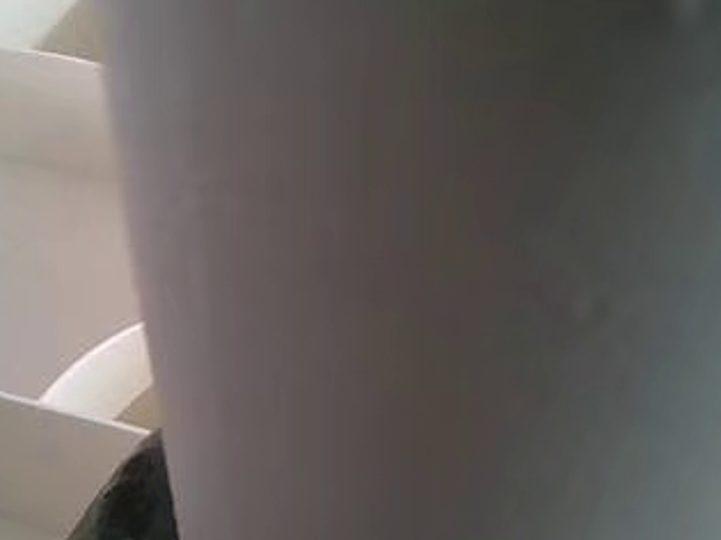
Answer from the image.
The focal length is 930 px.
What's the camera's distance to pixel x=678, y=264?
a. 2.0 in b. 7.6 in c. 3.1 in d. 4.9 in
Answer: a
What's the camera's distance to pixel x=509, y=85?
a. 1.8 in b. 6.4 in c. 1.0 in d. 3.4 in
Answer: a
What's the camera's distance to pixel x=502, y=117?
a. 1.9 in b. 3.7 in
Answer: a
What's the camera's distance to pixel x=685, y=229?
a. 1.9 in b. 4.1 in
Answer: a
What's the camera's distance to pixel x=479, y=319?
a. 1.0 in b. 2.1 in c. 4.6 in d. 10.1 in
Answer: b
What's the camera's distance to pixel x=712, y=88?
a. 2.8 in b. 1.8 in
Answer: b
